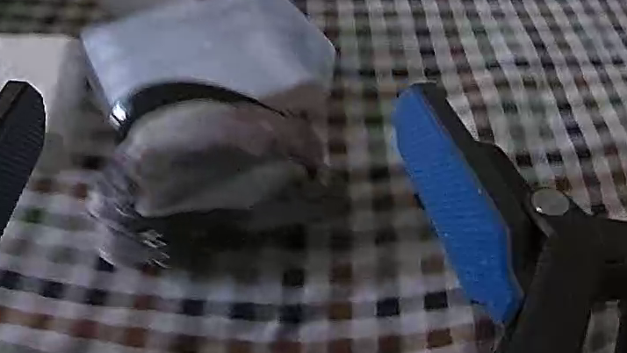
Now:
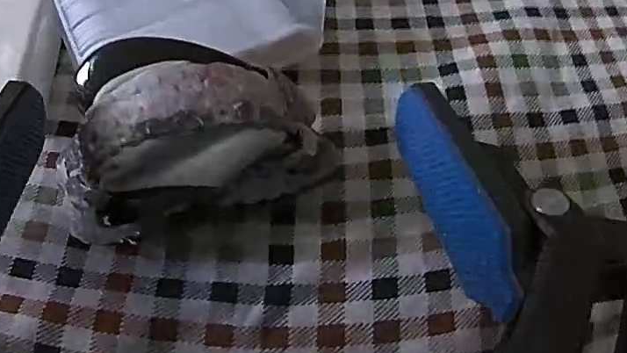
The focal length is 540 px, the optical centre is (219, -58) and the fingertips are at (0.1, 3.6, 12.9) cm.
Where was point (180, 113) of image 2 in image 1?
[212, 149]
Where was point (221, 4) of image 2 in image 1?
[238, 52]
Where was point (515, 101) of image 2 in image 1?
[504, 143]
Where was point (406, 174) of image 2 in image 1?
[407, 202]
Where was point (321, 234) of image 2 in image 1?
[330, 259]
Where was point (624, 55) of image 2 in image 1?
[606, 102]
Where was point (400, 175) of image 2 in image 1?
[401, 206]
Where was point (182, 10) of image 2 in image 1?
[202, 57]
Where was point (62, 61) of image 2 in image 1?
[89, 100]
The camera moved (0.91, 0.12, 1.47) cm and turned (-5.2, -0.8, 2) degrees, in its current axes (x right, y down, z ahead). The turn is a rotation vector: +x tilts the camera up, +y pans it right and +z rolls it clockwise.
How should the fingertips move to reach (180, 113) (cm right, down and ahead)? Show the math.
Same point in image 1: (212, 149)
Lens distortion: small
With the camera's turn undone = (212, 149) rotated by (5.2, 0.8, -2) degrees = (226, 95)
Shift in x = 226 - 180 = 46 px
Pixels from centre = 226 - 219 = 7 px
Depth = (focal length * move right - pixels from centre * move ahead) / shift = (540 * 0.91 - 7 * 1.47) / 46 = (491.4 - 10.29) / 46 = 481.11 / 46 = 10.5 cm
Right of the camera = (x - centre x) * depth / focal length = (180 - 219) * 10.5 / 540 = -0.8 cm
Down from the camera = (y - centre y) * depth / focal length = (113 - (-58)) * 10.5 / 540 = 3.3 cm
Offset = (right, down, depth) - fingertips = (-0.8, 3.3, 10.5) - (0.1, 3.6, 12.9) = (-0.9, -0.3, -2.4) cm
Between the fingers? yes
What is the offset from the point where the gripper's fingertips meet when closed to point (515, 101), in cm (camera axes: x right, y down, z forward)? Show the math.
Same point in image 1: (504, 143)
Lens distortion: too large to triangulate
Depth by eye: about 13.6 cm
Right of the camera: about 8.6 cm
Down from the camera: about 4.7 cm
Offset = (right, down, depth) - fingertips = (8.6, 4.7, 13.6) - (0.1, 3.6, 12.9) = (8.5, 1.1, 0.7) cm
Between the fingers? no
